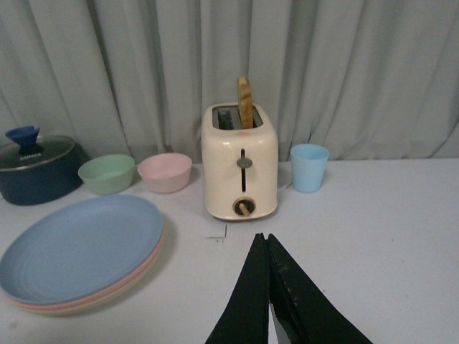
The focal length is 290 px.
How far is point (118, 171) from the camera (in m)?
0.68
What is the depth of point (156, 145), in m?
0.69
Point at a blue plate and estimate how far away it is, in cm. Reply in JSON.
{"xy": [90, 244], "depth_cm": 47.5}
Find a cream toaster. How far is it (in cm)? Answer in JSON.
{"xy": [239, 157], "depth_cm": 44.6}
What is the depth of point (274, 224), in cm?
51.0
